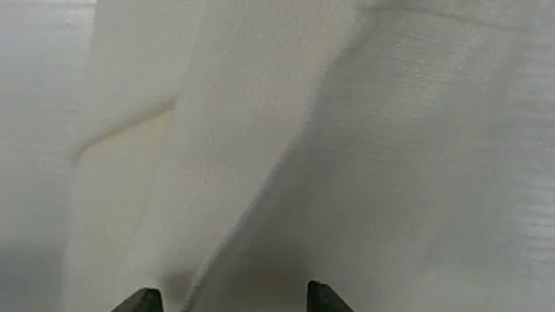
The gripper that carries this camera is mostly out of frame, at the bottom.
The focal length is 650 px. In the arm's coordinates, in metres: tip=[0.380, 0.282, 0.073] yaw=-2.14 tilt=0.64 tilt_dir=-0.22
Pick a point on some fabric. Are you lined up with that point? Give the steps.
Fabric: pixel (353, 50)
Going straight down, the gripper lands at: (266, 255)
Offset right in the picture ≈ 0.023 m
Offset up in the picture ≈ 0.055 m
Picture right, in the arm's axes = (cos(yaw), sin(yaw)) = (cos(-2.14), sin(-2.14)) = (-0.539, -0.842)
Picture up, in the arm's axes = (-sin(yaw), cos(yaw)) = (0.842, -0.539)
Move = offset right × picture right + offset up × picture up = 0.023 × (-0.539, -0.842) + 0.055 × (0.842, -0.539) = (0.034, -0.049) m
Target = tip + move = (0.380, 0.282) + (0.034, -0.049) = (0.414, 0.233) m
Distance to move = √(0.034² + (-0.049)²) = 0.060 m
Lined up (within 0.02 m)? 0.060 ≥ 0.02, so no
